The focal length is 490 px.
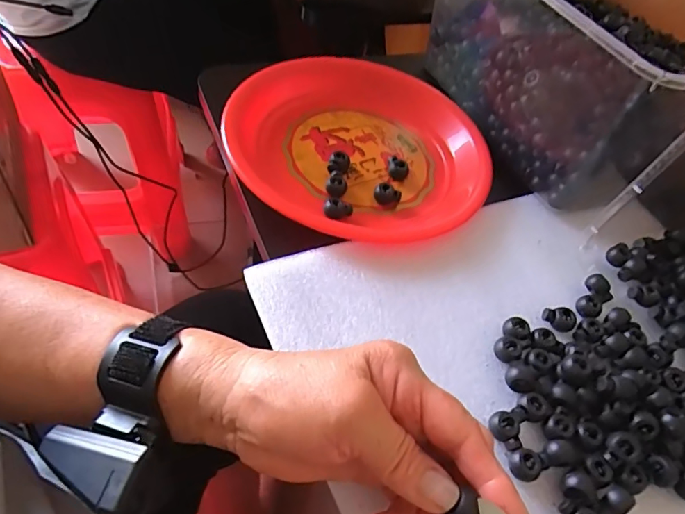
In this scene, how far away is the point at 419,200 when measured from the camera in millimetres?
421

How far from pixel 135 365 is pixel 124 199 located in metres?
0.897

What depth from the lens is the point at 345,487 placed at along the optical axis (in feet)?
0.831

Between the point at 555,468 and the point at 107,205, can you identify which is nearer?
the point at 555,468

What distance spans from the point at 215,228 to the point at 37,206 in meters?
0.432

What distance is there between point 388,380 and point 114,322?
0.152 metres

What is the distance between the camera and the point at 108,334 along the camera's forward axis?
26.0cm

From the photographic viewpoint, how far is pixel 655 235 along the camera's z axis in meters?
0.407

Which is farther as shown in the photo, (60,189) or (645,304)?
(60,189)

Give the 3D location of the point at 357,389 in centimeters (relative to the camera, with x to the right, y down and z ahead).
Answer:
(0.7, 5.8, 21.2)

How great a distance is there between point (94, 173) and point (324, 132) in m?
1.115

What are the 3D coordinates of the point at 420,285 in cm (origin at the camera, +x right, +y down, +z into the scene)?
(5.7, 2.1, 35.3)

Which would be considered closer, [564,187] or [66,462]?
[66,462]

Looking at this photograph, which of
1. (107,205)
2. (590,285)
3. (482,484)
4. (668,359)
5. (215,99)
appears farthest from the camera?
(107,205)

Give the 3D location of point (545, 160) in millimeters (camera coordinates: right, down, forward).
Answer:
(172, -82, 412)

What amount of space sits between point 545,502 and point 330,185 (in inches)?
10.36

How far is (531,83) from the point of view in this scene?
0.410 metres

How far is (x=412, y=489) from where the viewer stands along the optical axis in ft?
0.706

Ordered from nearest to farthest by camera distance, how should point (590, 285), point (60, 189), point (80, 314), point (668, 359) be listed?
point (80, 314)
point (668, 359)
point (590, 285)
point (60, 189)

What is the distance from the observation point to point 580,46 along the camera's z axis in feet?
1.386

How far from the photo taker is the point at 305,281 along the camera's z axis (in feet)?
1.100

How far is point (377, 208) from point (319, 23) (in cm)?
34.9

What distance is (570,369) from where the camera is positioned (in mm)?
309
